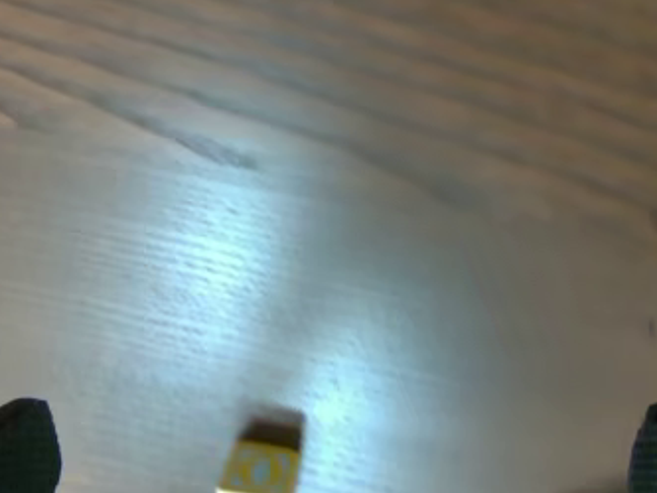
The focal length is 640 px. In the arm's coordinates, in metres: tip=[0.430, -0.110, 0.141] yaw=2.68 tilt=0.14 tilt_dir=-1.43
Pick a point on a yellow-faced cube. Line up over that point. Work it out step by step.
Yellow-faced cube: pixel (261, 472)
Where the gripper would land: (367, 163)
Error right in the picture ~ -0.041 m
Error up in the picture ~ -0.135 m
Picture right, in the arm's axes = (cos(yaw), sin(yaw)) = (cos(2.68), sin(2.68)) = (-0.895, 0.445)
Picture up, in the arm's axes = (-sin(yaw), cos(yaw)) = (-0.445, -0.895)
Move = error right * picture right + error up * picture up = -0.041 * (-0.895, 0.445) + (-0.135) * (-0.445, -0.895) = (0.097, 0.103) m
Target = tip + move = (0.430, -0.110) + (0.097, 0.103) = (0.527, -0.007) m
Length of the move = sqrt(0.097**2 + 0.103**2) = 0.141 m
Lined up already (within 0.02 m)? 0.141 >= 0.02, so no
